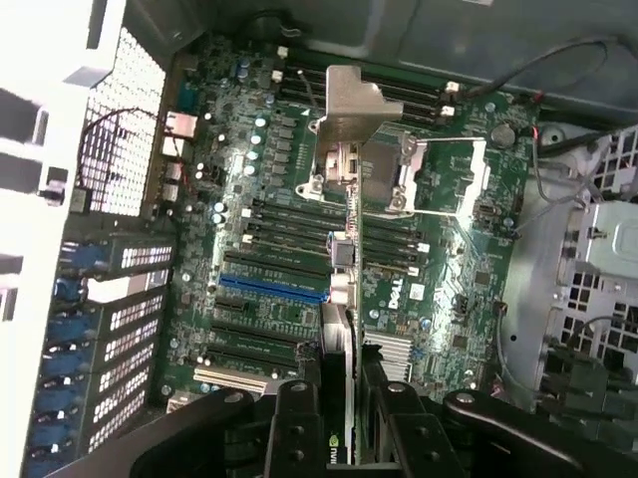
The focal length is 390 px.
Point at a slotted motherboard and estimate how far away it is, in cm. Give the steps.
Pixel: (255, 216)
Opposite edges: (172, 215), (507, 264)
Size in the image = sqrt((507 - 172)^2 + (264 - 215)^2) = 339 px
Physical size ≈ 29.0 cm
Distance from the camera = focal length * physical size / size in the image = 390 * 29.0 / 339 = 33.4 cm
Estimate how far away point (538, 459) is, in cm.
8.1
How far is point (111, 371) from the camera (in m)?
0.255
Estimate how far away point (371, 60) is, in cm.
33.3
